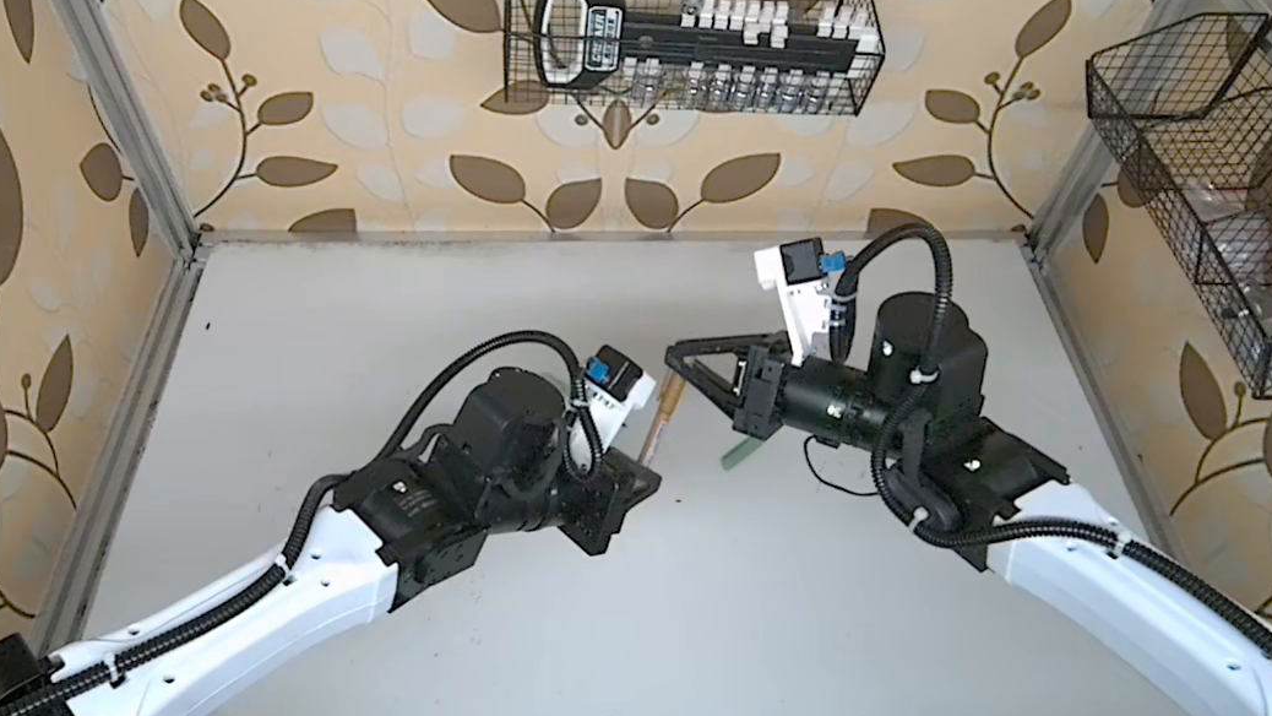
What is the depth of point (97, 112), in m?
1.07
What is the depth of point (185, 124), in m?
1.14
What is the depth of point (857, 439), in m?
0.64
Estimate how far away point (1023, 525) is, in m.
0.54
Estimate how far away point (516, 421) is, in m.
0.58
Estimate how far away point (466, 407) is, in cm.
58.4
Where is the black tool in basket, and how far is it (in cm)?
(585, 39), 85.4 cm
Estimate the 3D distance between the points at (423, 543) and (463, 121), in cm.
69.0
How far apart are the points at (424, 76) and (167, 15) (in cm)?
29.1
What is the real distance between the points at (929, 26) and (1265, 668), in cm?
76.8
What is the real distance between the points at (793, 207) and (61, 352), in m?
0.92
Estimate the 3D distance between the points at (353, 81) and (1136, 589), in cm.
91.6
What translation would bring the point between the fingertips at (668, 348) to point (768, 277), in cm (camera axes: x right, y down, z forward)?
6.6, -5.4, -6.7
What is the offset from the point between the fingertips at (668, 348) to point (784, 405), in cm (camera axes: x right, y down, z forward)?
7.7, 4.0, -6.8
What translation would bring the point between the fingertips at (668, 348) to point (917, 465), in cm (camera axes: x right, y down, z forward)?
14.6, 7.3, -14.2
